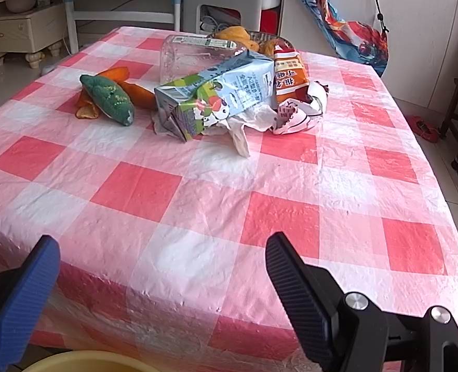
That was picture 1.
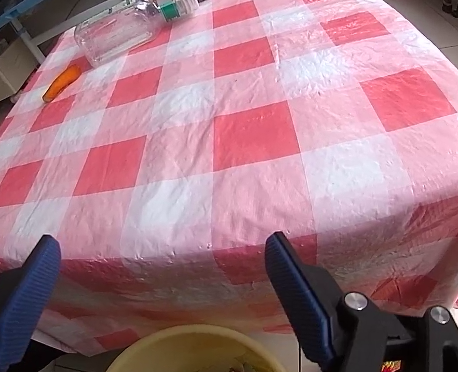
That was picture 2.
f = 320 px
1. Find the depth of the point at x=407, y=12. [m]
0.981
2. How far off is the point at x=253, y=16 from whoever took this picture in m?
0.328
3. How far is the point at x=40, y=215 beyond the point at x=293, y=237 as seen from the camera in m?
0.054
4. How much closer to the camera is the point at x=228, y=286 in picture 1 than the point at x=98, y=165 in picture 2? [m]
0.060
